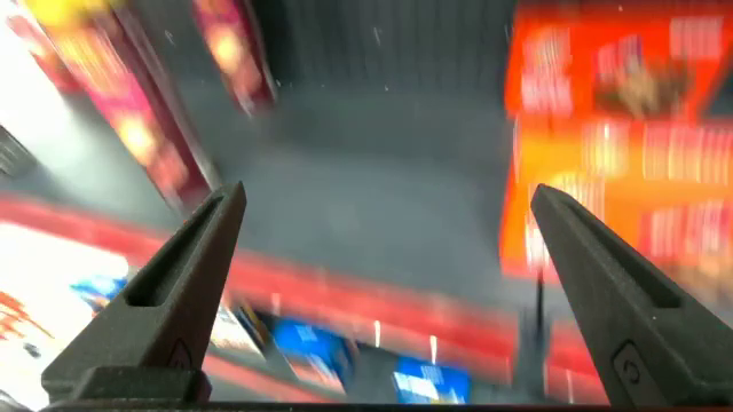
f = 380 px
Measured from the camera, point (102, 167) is 470 mm away.
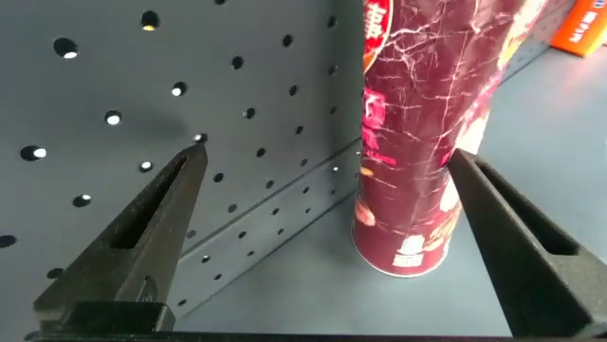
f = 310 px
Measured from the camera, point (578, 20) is 342 mm away.
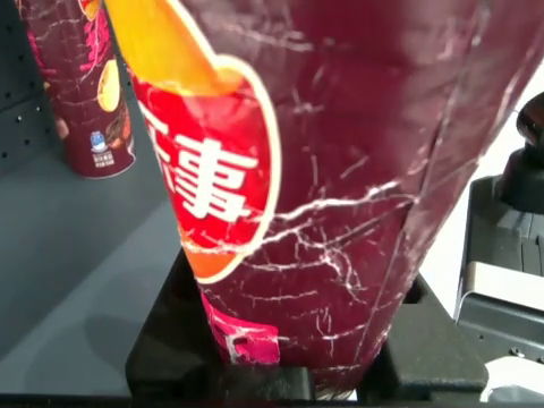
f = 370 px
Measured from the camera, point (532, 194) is 512 mm away.
